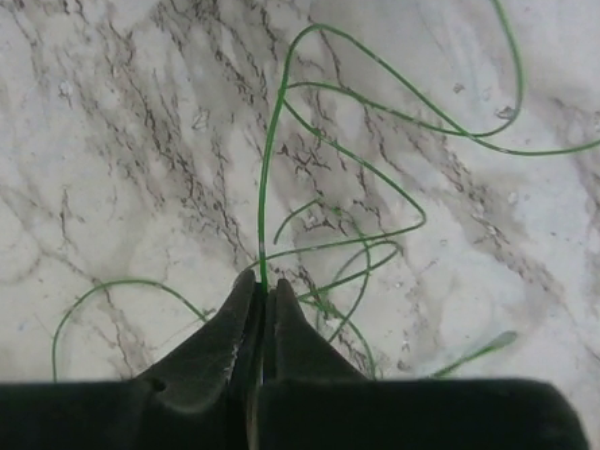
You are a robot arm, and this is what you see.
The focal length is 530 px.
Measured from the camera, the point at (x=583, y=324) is 272 millimetres away.
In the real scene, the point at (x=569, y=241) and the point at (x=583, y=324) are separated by 45 millimetres, point to point.
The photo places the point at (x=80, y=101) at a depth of 259 millimetres.
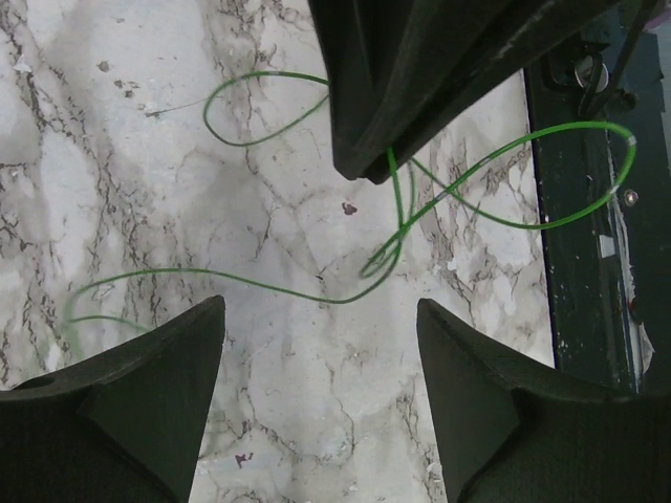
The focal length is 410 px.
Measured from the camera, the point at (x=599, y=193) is 304 millimetres away.
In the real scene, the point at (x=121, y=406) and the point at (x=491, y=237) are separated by 249 millimetres, point to point.
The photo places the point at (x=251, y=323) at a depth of 229 millimetres.
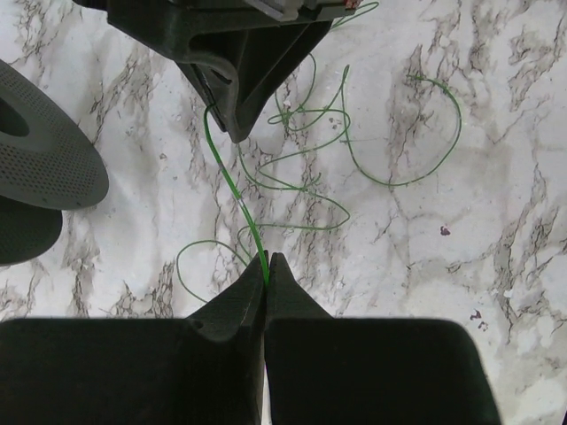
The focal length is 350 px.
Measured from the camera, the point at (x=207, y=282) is 339 millimetres away.
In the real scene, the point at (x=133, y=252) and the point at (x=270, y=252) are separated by 141 millimetres, point to point.
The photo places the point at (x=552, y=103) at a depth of 301 millimetres.
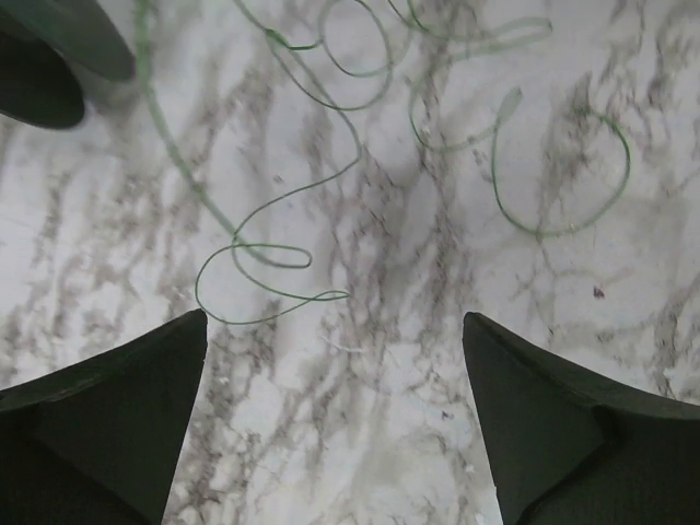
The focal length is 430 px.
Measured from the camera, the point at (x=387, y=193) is 361 millimetres away.
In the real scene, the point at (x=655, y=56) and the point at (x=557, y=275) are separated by 182 millimetres, point to point.
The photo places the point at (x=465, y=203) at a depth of 349 millimetres.
